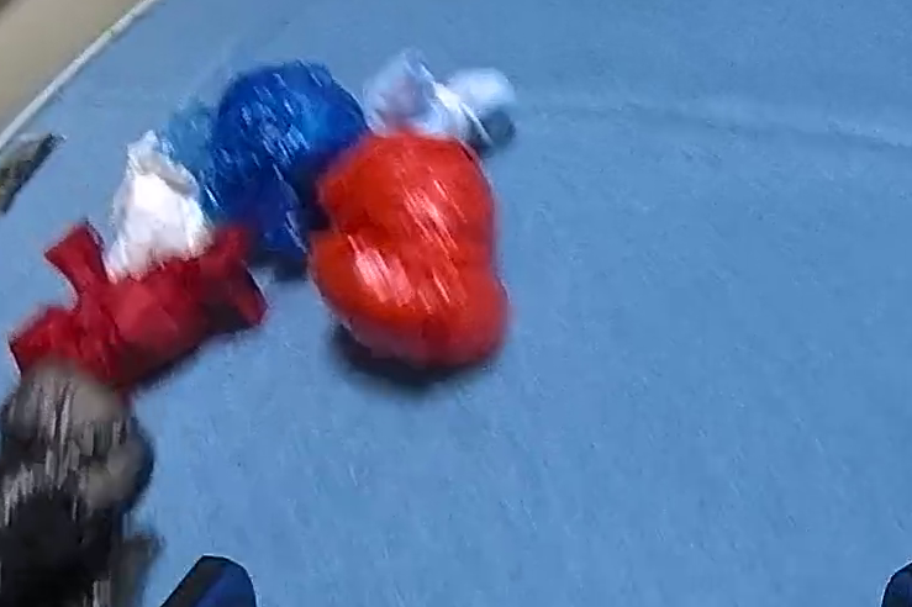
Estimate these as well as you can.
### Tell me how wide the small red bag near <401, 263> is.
around 5.4cm

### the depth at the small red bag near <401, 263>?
around 20.2cm

